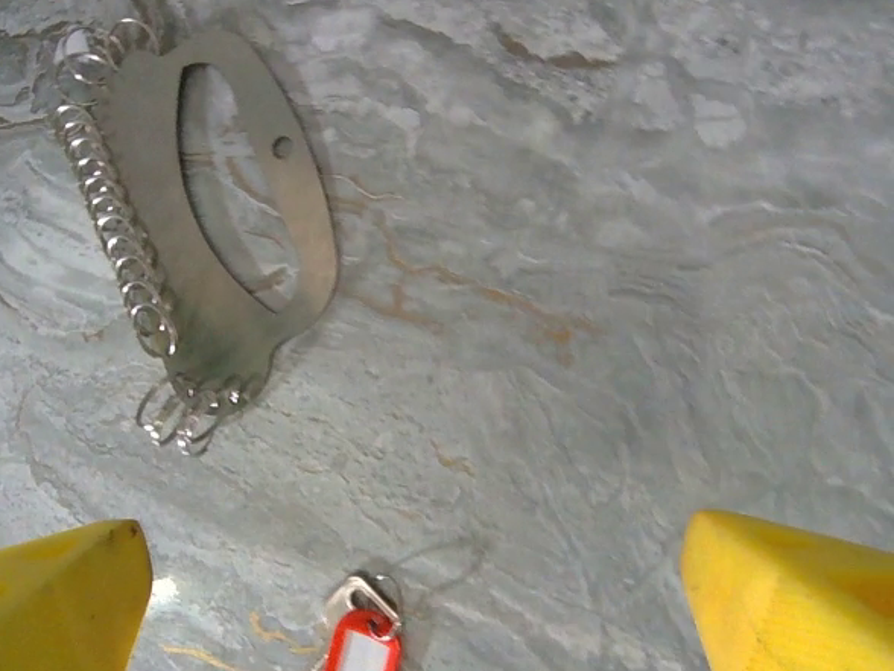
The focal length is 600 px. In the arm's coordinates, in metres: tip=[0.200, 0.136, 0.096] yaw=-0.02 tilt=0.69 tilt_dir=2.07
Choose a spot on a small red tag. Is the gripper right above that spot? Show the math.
Small red tag: pixel (365, 650)
Spot straight below the gripper: (526, 481)
Error right in the picture ≈ -0.050 m
Error up in the picture ≈ -0.051 m
Picture right, in the arm's axes = (cos(yaw), sin(yaw)) = (cos(-0.02), sin(-0.02)) = (1.000, -0.020)
Picture up, in the arm's axes = (-sin(yaw), cos(yaw)) = (0.020, 1.000)
Move = error right × picture right + error up × picture up = -0.050 × (1.000, -0.020) + (-0.051) × (0.020, 1.000) = (-0.051, -0.050) m
Target = tip + move = (0.200, 0.136) + (-0.051, -0.050) = (0.149, 0.086) m
Length of the move = √((-0.051)² + (-0.050)²) = 0.071 m
Lined up (within 0.02 m)? 0.071 ≥ 0.02, so no
